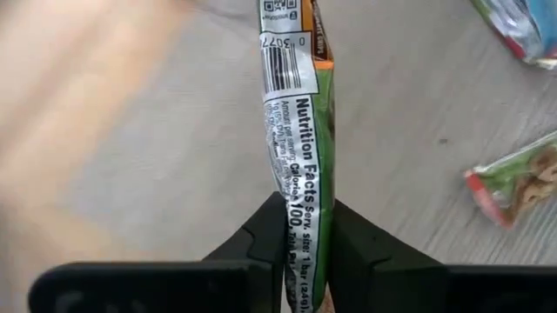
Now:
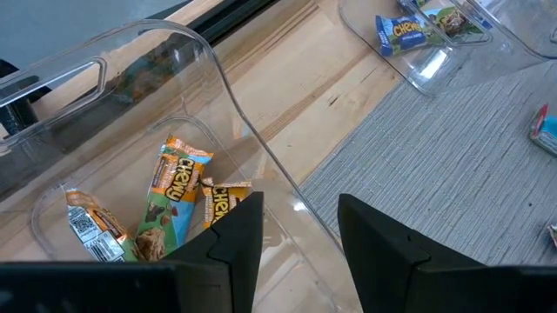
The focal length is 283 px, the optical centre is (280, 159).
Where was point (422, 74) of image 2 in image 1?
out of view
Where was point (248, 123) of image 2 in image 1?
out of view
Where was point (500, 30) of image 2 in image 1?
out of view
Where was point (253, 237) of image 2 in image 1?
on the gripper
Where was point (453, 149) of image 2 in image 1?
hidden
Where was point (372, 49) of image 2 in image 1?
out of view
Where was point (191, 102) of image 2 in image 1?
out of view
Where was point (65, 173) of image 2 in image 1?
out of view
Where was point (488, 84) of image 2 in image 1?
out of view
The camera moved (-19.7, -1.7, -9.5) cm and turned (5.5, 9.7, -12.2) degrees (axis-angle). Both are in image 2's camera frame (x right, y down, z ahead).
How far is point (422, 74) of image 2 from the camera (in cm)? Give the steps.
Match in image 1: out of view, so can't triangulate
Depth ≈ 29.9 cm
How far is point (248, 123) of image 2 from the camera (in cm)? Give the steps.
Match in image 1: out of view, so can't triangulate
Depth ≈ 25.0 cm
